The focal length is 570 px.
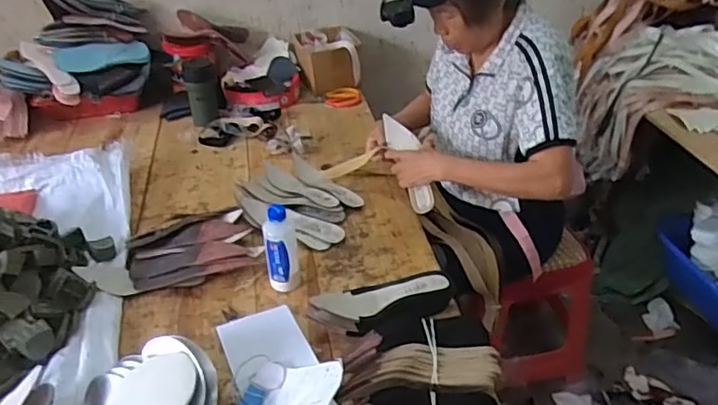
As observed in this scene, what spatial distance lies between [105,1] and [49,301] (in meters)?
1.008

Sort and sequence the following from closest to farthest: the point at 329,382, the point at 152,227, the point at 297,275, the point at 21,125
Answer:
1. the point at 329,382
2. the point at 297,275
3. the point at 152,227
4. the point at 21,125

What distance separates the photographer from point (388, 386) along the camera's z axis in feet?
2.718

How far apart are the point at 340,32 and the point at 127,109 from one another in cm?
69.4

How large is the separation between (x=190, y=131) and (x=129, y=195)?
0.334 meters

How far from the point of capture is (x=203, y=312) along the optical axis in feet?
3.422

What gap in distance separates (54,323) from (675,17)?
179.1 cm

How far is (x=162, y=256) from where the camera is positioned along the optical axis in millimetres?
1135

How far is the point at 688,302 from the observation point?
181.1 centimetres

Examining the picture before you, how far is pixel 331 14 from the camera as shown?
1882 mm

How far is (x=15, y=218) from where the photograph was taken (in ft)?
3.950

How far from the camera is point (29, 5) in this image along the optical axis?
1665mm

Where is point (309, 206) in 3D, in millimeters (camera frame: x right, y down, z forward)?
(-108, 10, 1255)

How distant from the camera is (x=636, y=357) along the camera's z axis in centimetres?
178.3

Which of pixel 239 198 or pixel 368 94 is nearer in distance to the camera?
pixel 239 198

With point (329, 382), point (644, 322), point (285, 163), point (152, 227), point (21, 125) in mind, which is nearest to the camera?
point (329, 382)

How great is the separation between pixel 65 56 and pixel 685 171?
193.3 cm

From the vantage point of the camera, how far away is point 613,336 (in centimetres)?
184.7

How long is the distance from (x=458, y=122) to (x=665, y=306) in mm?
1156

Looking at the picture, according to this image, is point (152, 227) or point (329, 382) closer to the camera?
point (329, 382)

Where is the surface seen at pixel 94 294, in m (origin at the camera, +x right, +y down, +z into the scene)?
(-0.481, 0.168, 1.044)

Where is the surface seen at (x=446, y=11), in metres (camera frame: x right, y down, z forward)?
(0.167, -0.363, 1.093)

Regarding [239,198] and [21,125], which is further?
[21,125]
